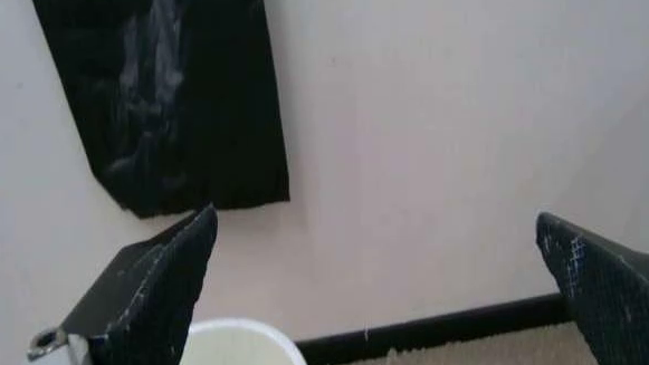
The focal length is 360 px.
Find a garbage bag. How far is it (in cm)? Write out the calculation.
Pixel: (153, 23)
Edges: (63, 84), (270, 51)
Size in the image = sqrt((270 - 63)**2 + (84 - 51)**2) = 210 px
Physical size ~ 31.7 cm
Distance from the camera = focal length * physical size / size in the image = 360 * 31.7 / 210 = 54.3 cm
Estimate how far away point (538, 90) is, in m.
0.565
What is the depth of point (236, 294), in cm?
68.4
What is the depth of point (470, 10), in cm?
53.6
